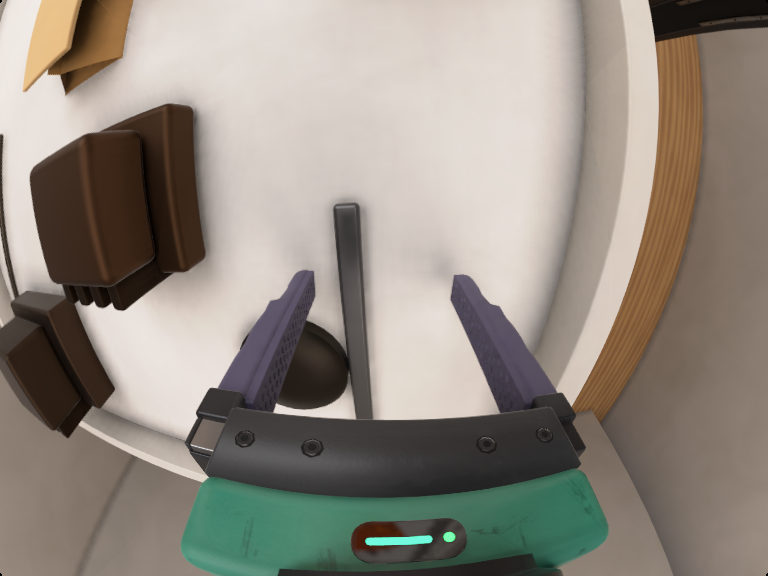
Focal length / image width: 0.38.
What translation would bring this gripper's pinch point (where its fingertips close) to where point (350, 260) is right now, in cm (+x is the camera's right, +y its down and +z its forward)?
(-2.0, -1.5, 0.6)

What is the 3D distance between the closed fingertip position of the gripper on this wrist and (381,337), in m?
0.06

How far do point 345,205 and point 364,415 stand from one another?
0.18 m

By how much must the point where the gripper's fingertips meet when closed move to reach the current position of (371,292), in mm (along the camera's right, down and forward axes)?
(-8, 5, 25)

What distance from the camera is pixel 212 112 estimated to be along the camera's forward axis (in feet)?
0.45

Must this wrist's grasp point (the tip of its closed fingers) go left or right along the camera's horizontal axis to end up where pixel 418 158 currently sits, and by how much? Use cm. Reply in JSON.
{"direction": "right", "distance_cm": 2.0}

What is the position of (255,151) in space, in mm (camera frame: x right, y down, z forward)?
(-79, -84, 151)

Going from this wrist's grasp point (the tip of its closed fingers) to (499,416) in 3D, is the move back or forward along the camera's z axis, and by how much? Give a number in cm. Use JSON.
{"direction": "back", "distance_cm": 10.8}

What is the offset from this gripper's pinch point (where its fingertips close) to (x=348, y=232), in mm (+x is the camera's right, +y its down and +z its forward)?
(-21, -31, -2)

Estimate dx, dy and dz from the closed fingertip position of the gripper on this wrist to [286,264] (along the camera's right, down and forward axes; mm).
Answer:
(-65, -14, 16)

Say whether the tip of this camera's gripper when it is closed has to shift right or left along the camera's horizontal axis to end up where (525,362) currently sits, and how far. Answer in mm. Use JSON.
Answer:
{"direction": "right", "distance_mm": 51}

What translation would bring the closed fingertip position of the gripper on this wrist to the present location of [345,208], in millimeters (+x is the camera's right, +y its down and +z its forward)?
(-22, -44, -8)

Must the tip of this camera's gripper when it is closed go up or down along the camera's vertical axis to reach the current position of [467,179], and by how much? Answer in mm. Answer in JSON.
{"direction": "up", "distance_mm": 63}

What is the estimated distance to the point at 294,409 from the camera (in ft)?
0.81

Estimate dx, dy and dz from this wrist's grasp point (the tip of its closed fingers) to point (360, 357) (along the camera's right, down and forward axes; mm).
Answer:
(-17, 53, 39)

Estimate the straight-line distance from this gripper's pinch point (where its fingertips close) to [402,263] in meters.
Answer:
0.02

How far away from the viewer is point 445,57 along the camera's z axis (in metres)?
0.13

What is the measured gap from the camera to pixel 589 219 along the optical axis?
0.484ft
